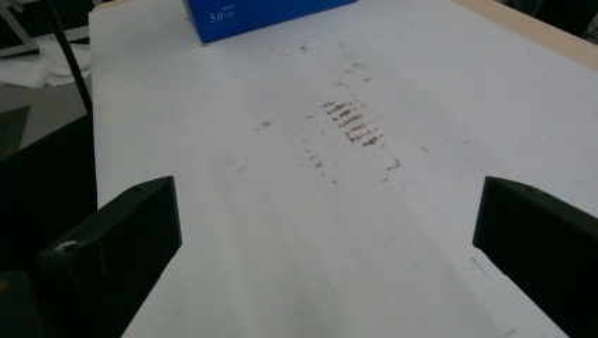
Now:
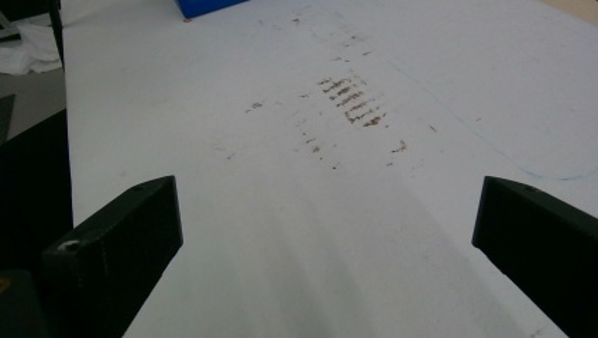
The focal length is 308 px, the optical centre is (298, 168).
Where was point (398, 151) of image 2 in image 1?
[393, 168]
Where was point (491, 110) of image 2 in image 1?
[478, 134]
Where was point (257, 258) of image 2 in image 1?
[263, 260]
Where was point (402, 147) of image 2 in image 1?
[397, 165]
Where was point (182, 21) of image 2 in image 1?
[199, 46]
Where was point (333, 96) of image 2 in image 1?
[335, 117]
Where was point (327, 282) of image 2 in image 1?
[326, 283]
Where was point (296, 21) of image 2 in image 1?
[304, 49]
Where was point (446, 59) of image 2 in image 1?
[439, 87]
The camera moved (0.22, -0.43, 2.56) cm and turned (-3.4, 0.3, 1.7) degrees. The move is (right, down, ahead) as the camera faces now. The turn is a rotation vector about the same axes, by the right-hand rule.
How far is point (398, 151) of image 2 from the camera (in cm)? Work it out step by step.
Match in image 1: (393, 168)
Lens distortion: small
Corrected for the turn = (393, 168) rotated by (3.4, -0.3, -1.7) degrees = (391, 147)
Parallax in x = 391 - 398 = -7 px, too small to triangulate
Depth ≈ 23.6 cm
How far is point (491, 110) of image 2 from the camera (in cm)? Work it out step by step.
Match in image 1: (478, 134)
Lens distortion: small
Corrected for the turn = (478, 134) rotated by (3.4, -0.3, -1.7) degrees = (476, 110)
Parallax in x = 476 - 491 = -15 px
Pixels from centre = 476 - 298 = 178 px
Depth = (focal length * move right - pixels from centre * move ahead) / parallax = (308 * 0.22 - 178 * 2.56) / (-15) = (67.76 - 455.68) / (-15) = -387.92 / (-15) = 25.9 cm
